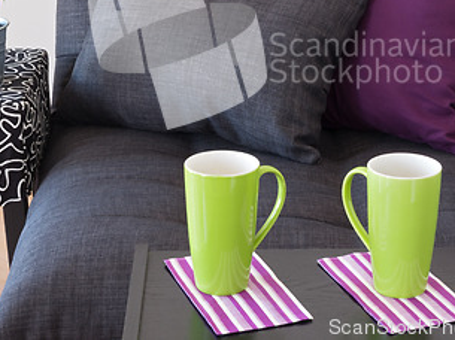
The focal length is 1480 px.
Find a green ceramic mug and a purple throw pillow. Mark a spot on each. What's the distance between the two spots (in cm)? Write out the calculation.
Green ceramic mug: at (226, 216), depth ~ 170.6 cm
Purple throw pillow: at (410, 21), depth ~ 241.1 cm
Offset in the image plane ~ 36.5 cm
Depth offset = 241.1 - 170.6 = 70.5 cm
Total distance = sqrt(offset in the image plane**2 + depth offset**2) = sqrt(36.5**2 + 70.5**2) = 79.4 cm
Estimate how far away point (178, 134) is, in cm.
246.0
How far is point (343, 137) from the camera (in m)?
2.47
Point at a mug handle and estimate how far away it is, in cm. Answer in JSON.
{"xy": [275, 208], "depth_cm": 176.7}
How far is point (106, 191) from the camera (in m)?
2.19
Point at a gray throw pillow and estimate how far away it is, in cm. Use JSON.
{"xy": [209, 43], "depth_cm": 237.6}
